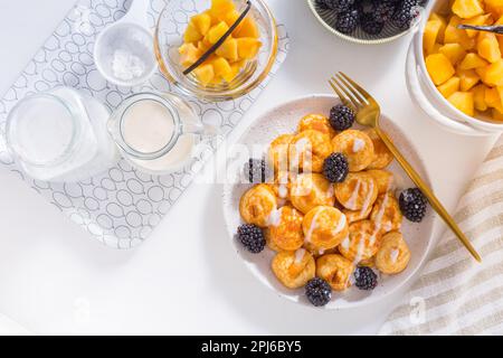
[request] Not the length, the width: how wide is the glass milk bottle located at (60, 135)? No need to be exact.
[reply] 0.08 m.
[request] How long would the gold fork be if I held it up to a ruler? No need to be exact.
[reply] 0.21 m.
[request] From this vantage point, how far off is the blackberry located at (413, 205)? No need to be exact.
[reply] 0.81 m.
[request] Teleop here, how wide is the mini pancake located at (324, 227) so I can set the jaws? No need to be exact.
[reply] 0.04 m.
